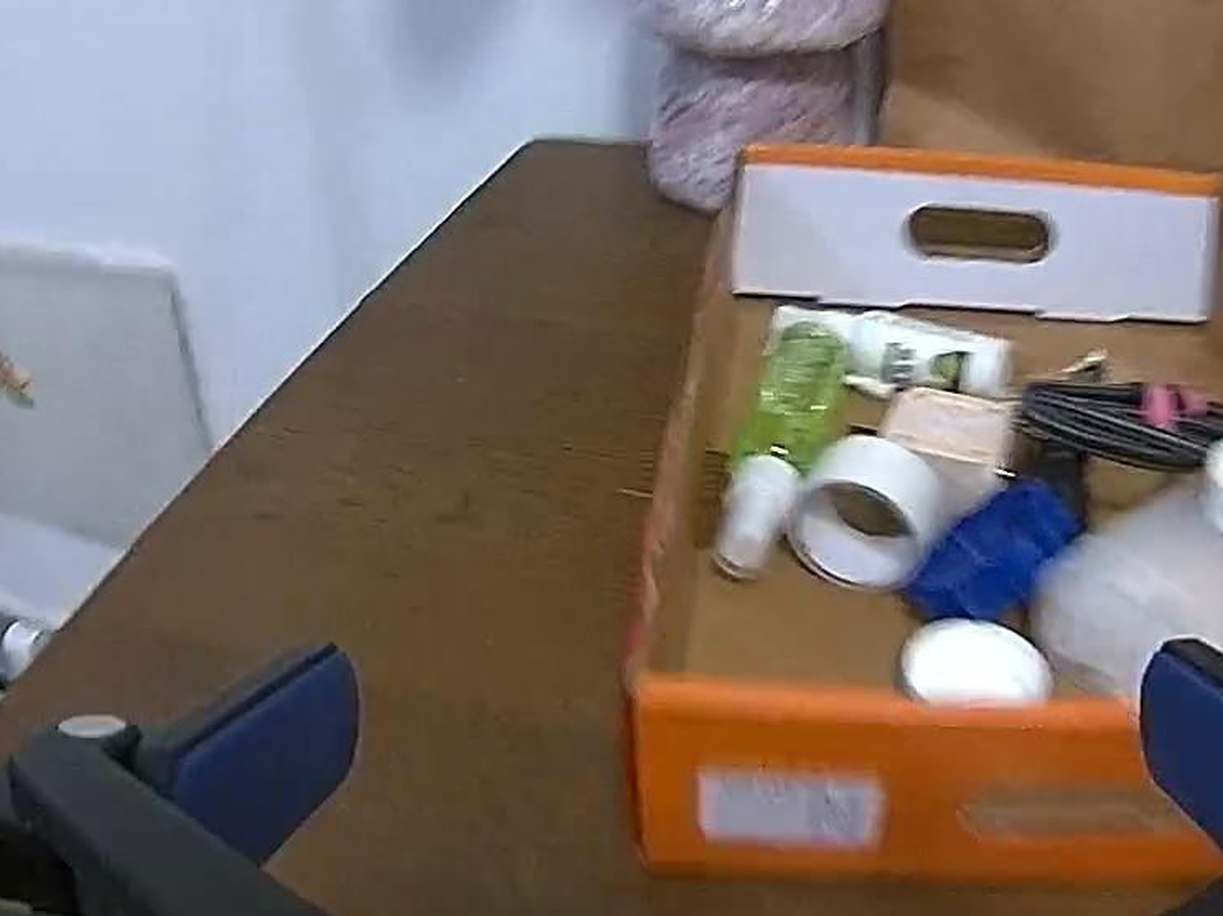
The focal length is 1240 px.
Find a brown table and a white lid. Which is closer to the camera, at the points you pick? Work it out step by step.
Brown table: pixel (432, 468), depth ≈ 46.7 cm
White lid: pixel (971, 664), depth ≈ 35.6 cm
Compare the depths: 35.6 < 46.7
Answer: white lid
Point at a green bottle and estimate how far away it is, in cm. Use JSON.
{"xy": [793, 386], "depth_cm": 46.3}
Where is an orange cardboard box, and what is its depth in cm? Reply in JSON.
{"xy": [923, 799], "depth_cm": 28.5}
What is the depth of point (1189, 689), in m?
0.12
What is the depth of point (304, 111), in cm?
83.7
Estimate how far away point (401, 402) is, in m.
0.51
